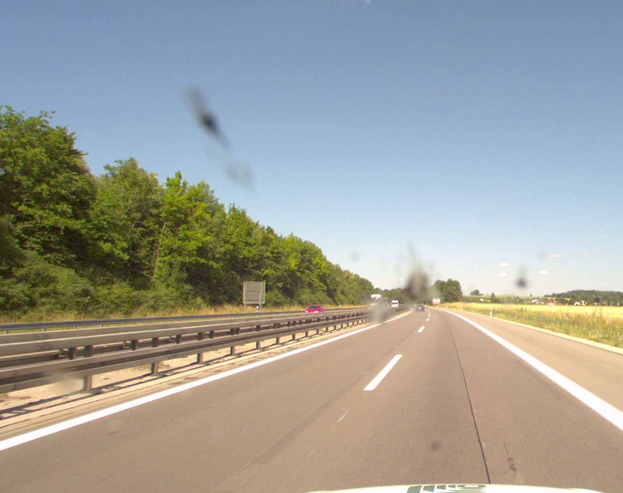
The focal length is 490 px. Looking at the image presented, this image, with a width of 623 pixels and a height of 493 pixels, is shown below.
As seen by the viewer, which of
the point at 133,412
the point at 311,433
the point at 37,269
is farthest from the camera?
the point at 37,269

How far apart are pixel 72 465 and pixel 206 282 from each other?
2190 inches

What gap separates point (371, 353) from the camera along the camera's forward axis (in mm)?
14518

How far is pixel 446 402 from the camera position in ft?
22.3

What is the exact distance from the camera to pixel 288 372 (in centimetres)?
1125

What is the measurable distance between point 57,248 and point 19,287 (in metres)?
6.93

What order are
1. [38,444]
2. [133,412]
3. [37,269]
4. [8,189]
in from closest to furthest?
[38,444]
[133,412]
[37,269]
[8,189]

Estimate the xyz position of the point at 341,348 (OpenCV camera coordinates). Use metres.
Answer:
(1.10, 3.44, 16.60)

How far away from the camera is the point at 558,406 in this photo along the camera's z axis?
6096 mm

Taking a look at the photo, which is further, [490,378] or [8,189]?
[8,189]

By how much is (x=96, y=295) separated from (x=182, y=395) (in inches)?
1312

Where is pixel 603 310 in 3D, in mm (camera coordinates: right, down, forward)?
(17121, 3539, 25259)

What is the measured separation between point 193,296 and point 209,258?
5646mm

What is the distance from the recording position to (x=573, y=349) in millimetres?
12986

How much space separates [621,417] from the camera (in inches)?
204

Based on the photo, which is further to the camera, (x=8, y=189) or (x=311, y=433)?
(x=8, y=189)

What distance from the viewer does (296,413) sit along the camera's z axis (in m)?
6.92

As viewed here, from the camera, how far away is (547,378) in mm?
8535

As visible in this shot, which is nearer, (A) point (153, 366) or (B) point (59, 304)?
(A) point (153, 366)

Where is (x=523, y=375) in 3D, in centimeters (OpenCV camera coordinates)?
(425, 254, 891)

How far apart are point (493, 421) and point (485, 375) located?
403 centimetres

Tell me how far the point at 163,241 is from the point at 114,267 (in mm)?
6075

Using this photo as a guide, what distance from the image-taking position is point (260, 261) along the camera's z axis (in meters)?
74.2
